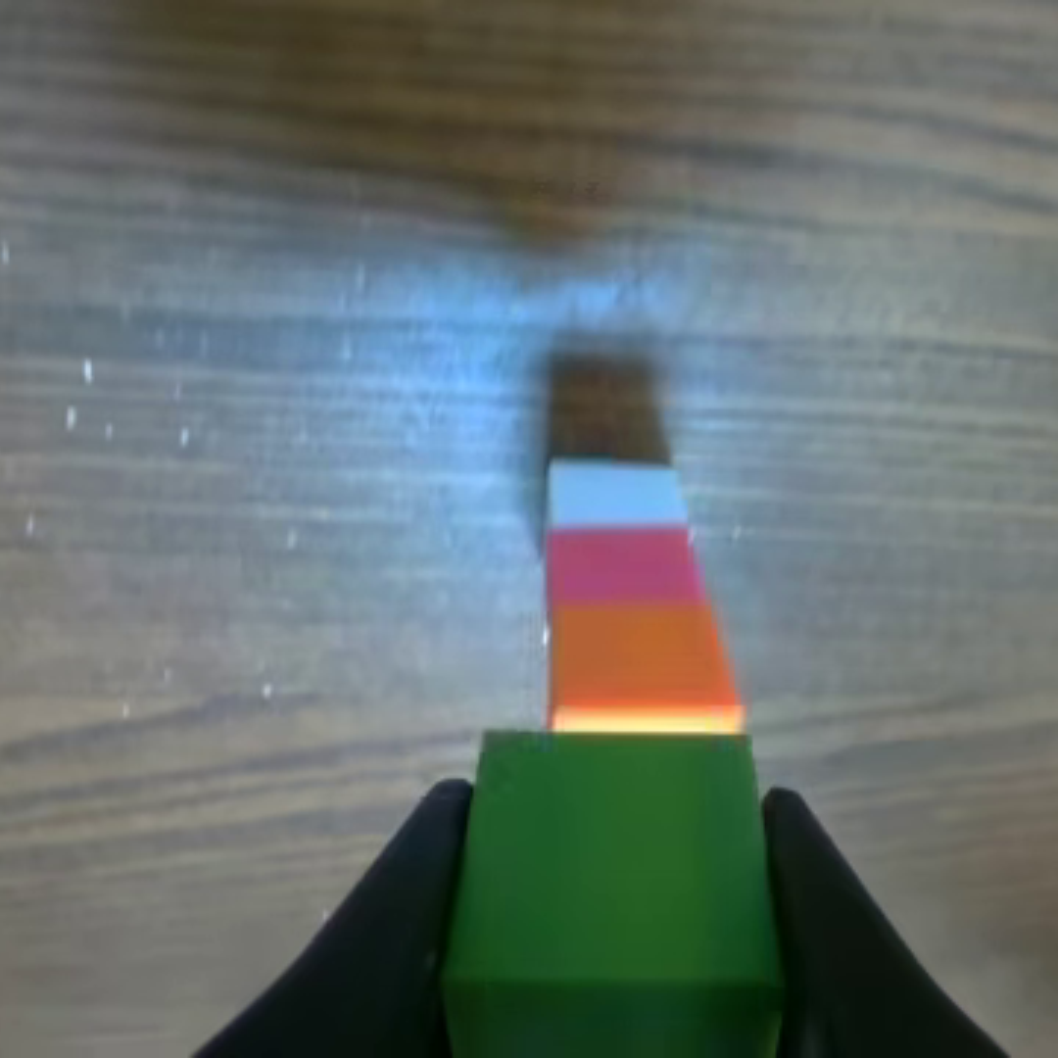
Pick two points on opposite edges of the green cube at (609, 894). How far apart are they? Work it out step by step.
True size ≈ 2.6 cm
Edge pixels: (456, 894), (768, 894)
Size in the image = 768 - 456 = 312 px
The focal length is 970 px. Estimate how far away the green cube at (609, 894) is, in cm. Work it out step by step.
Depth = focal length · true size / size in the image = 970 · 2.6 / 312 = 8.1 cm
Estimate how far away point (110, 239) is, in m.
0.16
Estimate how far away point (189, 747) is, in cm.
22.6
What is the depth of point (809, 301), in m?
0.18
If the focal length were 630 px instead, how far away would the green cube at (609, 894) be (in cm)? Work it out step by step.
Depth = focal length · true size / size in the image = 630 · 2.6 / 312 = 5.2 cm
